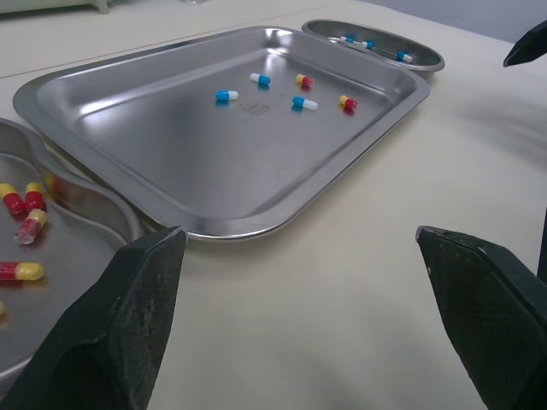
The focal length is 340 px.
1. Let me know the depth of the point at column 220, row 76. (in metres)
Close to 0.323 m.
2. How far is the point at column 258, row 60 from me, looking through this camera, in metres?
It's about 0.367 m away.
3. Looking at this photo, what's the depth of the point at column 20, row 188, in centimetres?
Depth: 17.5 cm.
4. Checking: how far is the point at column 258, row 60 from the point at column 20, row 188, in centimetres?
I get 26.9 cm.
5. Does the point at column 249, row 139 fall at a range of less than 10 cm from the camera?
no
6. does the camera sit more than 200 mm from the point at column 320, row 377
no
